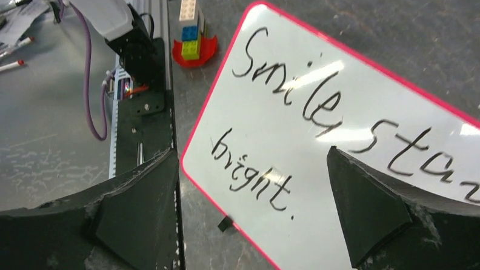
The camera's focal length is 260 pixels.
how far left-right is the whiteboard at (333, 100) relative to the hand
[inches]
3.5 to the right
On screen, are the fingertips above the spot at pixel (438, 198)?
yes
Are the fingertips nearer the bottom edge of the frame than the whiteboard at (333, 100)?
yes
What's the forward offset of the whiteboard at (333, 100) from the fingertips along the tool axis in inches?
5.1
